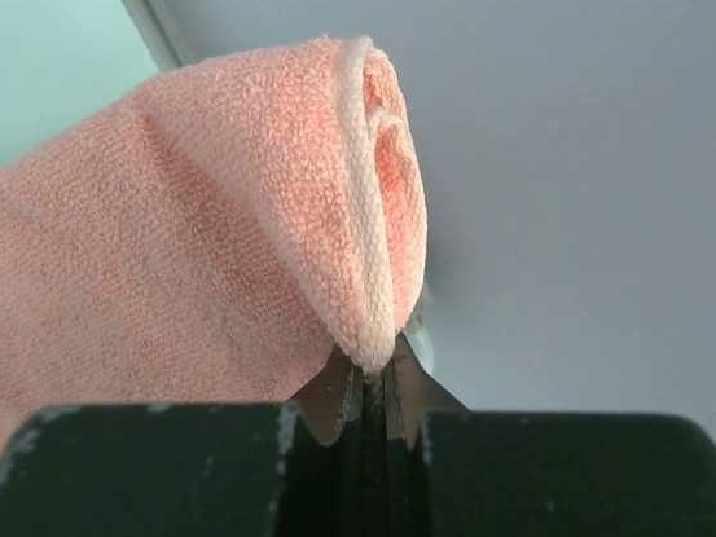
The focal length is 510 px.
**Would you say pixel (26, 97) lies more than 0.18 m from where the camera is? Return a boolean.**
True

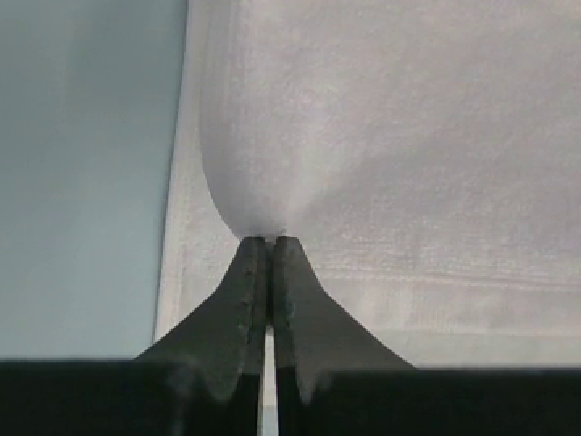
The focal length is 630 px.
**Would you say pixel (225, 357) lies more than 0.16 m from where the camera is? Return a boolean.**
False

